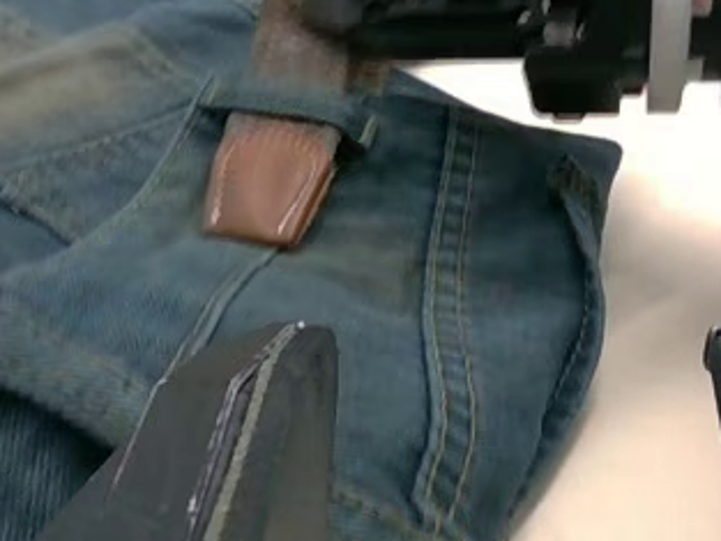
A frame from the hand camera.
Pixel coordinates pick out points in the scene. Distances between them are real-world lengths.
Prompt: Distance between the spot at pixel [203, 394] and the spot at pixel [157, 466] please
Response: approx. 0.8 centimeters

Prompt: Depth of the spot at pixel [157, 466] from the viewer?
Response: approx. 6.7 centimeters

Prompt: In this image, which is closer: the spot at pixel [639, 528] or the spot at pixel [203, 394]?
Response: the spot at pixel [203, 394]

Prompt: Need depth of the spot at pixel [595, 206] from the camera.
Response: approx. 28.9 centimeters

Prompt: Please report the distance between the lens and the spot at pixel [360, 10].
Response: approx. 28.4 centimeters

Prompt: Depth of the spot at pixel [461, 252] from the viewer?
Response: approx. 26.0 centimeters

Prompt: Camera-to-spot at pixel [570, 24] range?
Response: approx. 25.9 centimeters

